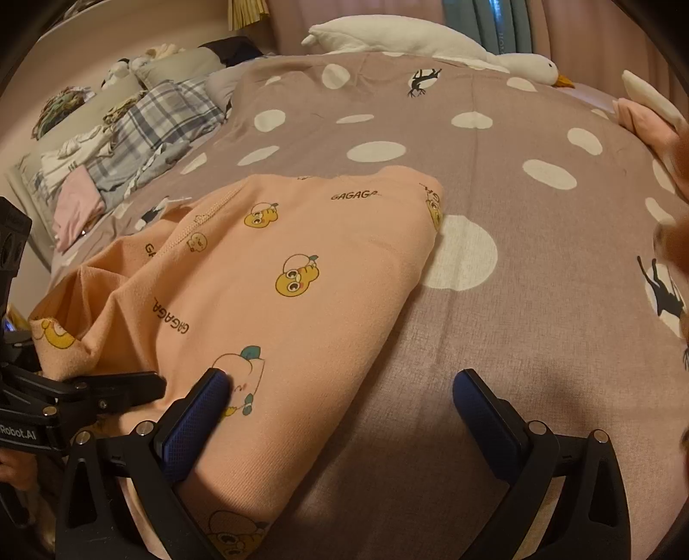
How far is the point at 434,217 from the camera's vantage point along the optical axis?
0.135 metres

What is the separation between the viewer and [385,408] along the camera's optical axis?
9.6 centimetres

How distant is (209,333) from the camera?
4.73 inches

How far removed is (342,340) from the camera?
9.7 centimetres

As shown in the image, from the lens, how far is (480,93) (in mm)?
325

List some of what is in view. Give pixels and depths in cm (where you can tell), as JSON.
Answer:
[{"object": "white goose plush", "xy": [429, 38]}, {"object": "garment", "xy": [301, 242], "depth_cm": 14.1}]

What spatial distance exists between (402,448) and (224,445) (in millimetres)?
63

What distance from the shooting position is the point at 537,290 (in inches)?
4.55

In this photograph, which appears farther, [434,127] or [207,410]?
[434,127]

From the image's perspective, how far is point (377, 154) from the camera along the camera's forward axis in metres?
0.272

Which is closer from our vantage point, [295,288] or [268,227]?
[295,288]

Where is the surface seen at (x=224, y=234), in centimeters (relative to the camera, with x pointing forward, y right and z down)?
(15.7, -7.8, -4.0)

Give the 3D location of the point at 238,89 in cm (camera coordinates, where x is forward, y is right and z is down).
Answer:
(54.3, -30.0, -58.7)

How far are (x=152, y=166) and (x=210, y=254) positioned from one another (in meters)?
0.656

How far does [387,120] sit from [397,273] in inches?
14.89

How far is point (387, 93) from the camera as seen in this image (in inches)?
16.55
